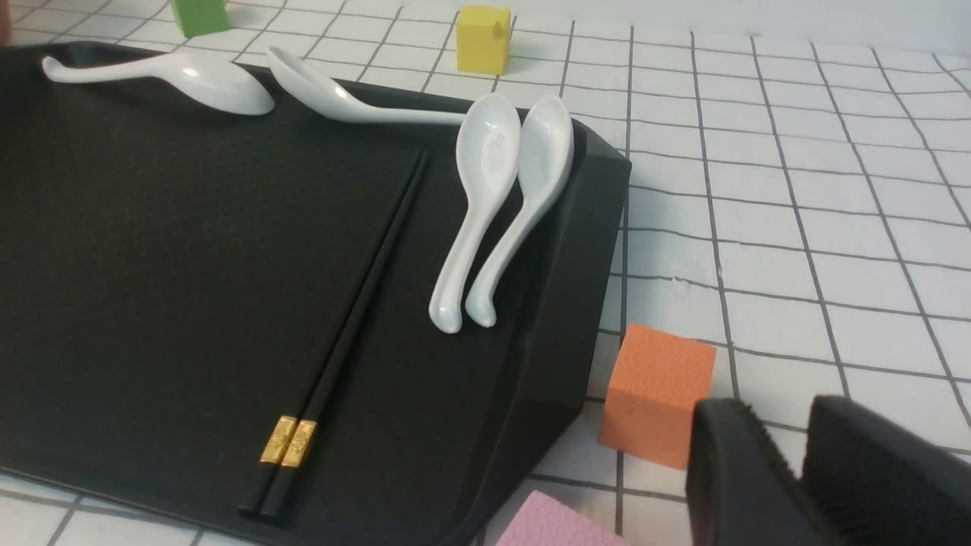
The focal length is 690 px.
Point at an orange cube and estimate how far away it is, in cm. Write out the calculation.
Position in the image: (656, 393)
Edges: (637, 456), (675, 335)
Apparent size = sqrt((675 - 637)^2 + (456 - 335)^2) = 127 px
True size: about 4.9 cm
Depth = focal length * true size / apparent size = 690 * 4.9 / 127 = 26.6 cm
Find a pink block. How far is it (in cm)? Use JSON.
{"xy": [554, 524], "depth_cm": 20.9}
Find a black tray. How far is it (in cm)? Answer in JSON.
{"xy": [152, 251], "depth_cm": 34.7}
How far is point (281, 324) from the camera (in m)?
0.31
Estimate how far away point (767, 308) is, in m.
0.34
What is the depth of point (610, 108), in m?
0.48
